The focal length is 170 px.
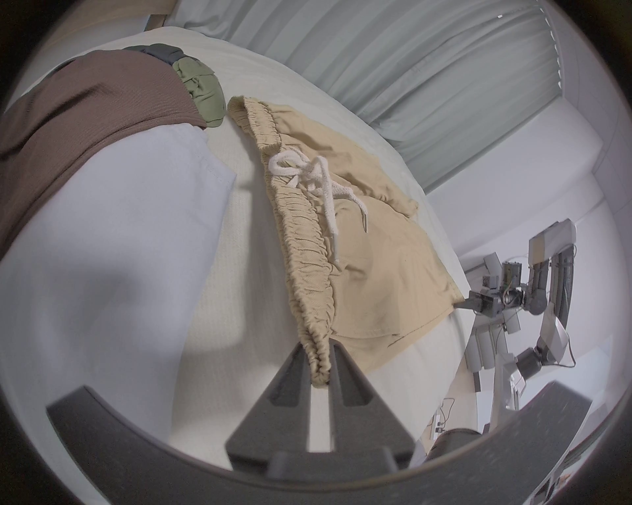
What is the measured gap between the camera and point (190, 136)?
0.315 ft

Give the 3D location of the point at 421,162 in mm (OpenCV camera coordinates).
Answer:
(1092, -935, 1468)

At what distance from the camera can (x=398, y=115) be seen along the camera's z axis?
1013mm

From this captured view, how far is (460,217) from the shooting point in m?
1.665

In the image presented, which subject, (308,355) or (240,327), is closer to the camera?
(308,355)

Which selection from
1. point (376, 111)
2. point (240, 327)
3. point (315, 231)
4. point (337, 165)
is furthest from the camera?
point (376, 111)

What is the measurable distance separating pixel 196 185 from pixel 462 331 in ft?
2.185

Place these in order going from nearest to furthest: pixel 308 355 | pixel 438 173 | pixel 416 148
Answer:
1. pixel 308 355
2. pixel 416 148
3. pixel 438 173

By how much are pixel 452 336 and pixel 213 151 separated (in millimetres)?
559

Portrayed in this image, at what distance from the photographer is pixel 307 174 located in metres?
0.132

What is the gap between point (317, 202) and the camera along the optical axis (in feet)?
0.415

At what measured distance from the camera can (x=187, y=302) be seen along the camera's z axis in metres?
0.075

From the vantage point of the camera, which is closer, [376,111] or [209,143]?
[209,143]

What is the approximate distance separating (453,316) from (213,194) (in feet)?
1.858

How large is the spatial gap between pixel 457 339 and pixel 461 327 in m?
0.102

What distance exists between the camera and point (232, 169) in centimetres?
14.5

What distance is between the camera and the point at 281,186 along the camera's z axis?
122mm

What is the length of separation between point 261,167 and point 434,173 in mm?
2142

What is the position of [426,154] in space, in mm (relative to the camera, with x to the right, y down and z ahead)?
(1108, -984, 1370)

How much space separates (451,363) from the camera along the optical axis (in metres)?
0.263

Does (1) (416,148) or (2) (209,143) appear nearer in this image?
(2) (209,143)

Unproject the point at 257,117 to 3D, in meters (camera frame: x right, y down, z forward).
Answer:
(-0.064, -0.151, 0.153)

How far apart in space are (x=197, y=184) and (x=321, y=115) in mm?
471
